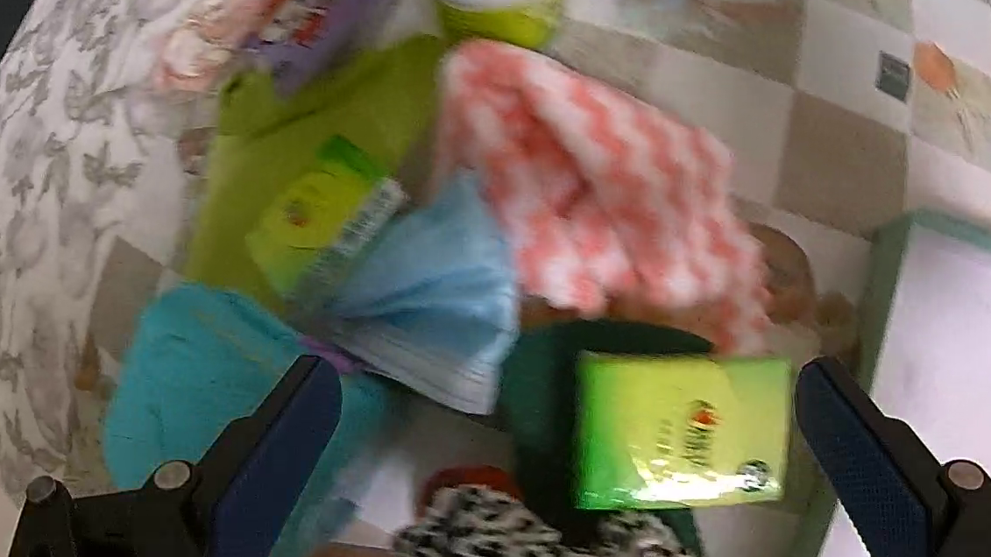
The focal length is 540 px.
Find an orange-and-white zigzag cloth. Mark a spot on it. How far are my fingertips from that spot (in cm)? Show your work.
Where the fingertips would meet: pixel (563, 346), depth ≈ 13.1 cm
Orange-and-white zigzag cloth: pixel (608, 195), depth ≈ 16.8 cm
Forward = object depth - fingertip depth = 16.8 - 13.1 = 3.7 cm
Right of the fingertips ≈ 1.4 cm
Down from the fingertips ≈ -3.8 cm
Straight-line distance = sqrt(forward^2 + right^2 + down^2) = sqrt(3.7^2 + 1.4^2 + (-3.8)^2) = 5.5 cm
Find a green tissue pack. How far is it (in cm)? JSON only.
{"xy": [671, 429], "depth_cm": 14.4}
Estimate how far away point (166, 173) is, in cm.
23.4
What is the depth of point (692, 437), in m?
0.143
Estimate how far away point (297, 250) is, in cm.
18.4
